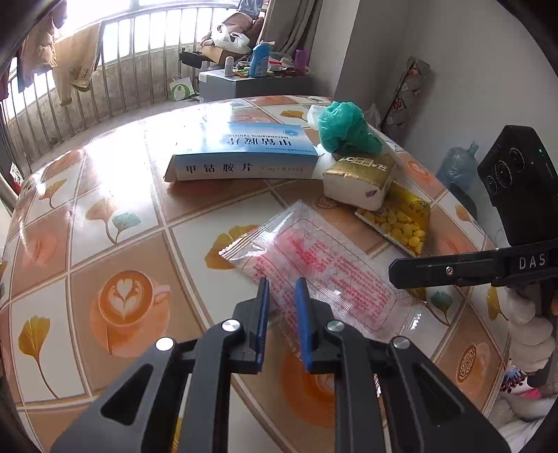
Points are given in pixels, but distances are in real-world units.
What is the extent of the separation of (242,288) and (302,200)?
0.096 metres

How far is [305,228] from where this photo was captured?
0.531 feet

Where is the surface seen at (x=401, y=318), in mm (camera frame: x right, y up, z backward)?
(88, -61, -128)

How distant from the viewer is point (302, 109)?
347 millimetres

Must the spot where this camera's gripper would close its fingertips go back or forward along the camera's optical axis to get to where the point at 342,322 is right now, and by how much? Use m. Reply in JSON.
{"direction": "back", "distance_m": 0.052}

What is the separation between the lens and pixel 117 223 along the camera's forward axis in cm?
14.3

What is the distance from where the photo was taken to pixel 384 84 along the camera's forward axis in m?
1.172

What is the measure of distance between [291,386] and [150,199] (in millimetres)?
181

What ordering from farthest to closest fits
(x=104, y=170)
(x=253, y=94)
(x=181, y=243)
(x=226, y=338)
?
(x=253, y=94)
(x=104, y=170)
(x=181, y=243)
(x=226, y=338)

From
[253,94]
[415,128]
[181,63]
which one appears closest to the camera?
[253,94]

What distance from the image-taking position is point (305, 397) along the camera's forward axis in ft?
0.303

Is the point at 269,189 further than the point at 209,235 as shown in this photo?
Yes

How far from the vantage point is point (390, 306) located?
13.3 centimetres

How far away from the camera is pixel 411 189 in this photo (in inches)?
9.32

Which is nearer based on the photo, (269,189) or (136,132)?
(269,189)

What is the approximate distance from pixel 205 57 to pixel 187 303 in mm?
1766

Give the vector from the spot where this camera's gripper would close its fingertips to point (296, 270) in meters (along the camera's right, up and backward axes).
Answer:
(0.011, 0.012, -0.002)

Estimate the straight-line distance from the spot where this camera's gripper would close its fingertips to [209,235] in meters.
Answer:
0.064

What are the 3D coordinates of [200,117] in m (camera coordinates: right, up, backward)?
(-0.122, 0.179, -0.278)

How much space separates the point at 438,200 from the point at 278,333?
0.272 meters

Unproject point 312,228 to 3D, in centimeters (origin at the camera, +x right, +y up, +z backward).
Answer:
(2.5, 0.5, -16.4)

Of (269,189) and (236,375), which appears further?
(269,189)

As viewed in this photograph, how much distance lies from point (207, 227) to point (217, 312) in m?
0.066

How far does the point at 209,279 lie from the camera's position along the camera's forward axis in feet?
0.427

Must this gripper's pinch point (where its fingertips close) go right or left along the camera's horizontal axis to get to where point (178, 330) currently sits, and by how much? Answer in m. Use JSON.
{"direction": "left", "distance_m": 0.059}

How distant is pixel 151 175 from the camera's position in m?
0.185
